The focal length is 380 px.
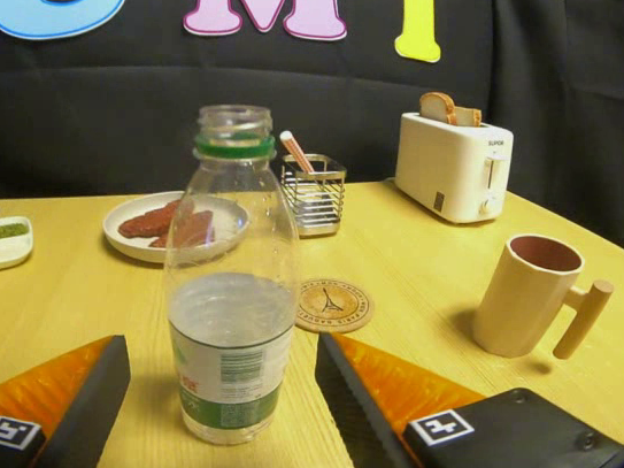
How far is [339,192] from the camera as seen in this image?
0.494m

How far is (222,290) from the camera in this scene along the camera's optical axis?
0.134 metres

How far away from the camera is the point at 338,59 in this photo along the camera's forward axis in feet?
2.366

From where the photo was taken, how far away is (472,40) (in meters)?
0.931

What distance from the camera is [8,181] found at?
1.734 feet

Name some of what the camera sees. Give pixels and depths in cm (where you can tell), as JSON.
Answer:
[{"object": "wire holder", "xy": [314, 194]}, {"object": "white toaster", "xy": [454, 165], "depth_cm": 54.8}, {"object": "clear plastic bottle", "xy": [230, 283]}, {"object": "wooden table", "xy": [33, 323], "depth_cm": 25.5}, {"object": "beige cup", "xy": [530, 296], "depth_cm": 25.1}, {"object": "round cork coaster", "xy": [333, 305], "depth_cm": 34.5}]

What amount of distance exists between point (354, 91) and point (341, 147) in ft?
0.478

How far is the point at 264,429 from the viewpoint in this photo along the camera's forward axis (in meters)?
0.199

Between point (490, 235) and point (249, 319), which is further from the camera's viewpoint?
point (490, 235)

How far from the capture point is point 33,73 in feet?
1.499

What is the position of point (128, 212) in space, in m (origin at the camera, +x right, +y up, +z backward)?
(-0.261, 0.032, -0.492)

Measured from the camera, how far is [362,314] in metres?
0.334

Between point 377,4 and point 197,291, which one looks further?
point 377,4

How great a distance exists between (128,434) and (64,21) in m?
0.691

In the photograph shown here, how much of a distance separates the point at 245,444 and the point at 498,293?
223mm

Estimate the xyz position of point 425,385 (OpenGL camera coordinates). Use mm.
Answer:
(40, -57, -111)

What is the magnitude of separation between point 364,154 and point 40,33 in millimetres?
731

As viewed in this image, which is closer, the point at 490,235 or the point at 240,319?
the point at 240,319
